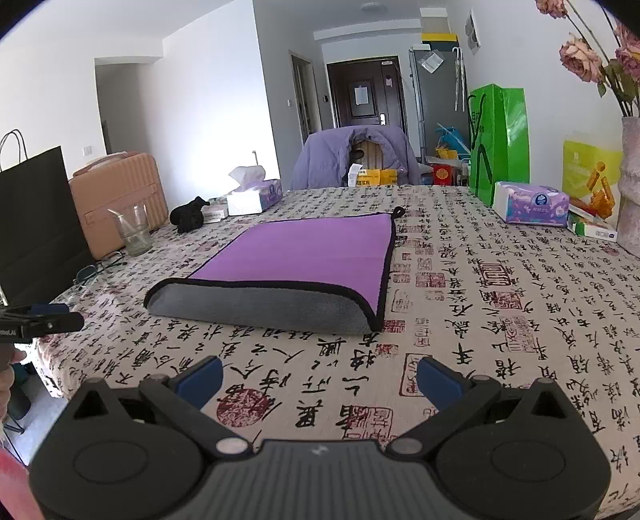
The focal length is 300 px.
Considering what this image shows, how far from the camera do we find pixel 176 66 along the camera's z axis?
8.174ft

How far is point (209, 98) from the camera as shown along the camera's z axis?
266.5 centimetres

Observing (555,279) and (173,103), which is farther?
(173,103)

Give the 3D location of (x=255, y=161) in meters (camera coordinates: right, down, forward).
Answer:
(-0.716, -1.380, 2.973)

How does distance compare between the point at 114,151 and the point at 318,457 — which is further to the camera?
the point at 114,151

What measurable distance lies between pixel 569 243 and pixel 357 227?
14.96 inches

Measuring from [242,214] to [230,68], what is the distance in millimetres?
2850

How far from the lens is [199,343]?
0.944 feet

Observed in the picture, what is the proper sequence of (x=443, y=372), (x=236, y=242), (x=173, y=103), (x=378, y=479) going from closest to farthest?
(x=378, y=479) < (x=443, y=372) < (x=236, y=242) < (x=173, y=103)

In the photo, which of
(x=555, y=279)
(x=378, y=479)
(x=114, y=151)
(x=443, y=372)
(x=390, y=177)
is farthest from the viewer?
(x=114, y=151)

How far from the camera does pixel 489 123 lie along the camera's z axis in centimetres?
48.4

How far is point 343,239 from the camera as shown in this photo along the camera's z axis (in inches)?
18.38

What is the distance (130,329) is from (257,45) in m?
3.20

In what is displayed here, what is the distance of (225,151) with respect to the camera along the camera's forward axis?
2.98 metres

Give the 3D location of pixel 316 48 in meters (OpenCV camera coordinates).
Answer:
(-0.082, -3.852, 3.629)

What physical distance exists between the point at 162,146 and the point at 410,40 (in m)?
4.07

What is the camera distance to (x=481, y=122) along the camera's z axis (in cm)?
52.0

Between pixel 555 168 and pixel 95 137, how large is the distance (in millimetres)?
3583

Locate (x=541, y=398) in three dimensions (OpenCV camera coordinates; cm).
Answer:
(6.4, 3.2, 6.5)

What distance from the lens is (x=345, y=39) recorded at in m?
3.61

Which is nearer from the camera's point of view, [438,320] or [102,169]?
[438,320]

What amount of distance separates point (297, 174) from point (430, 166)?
1222 mm
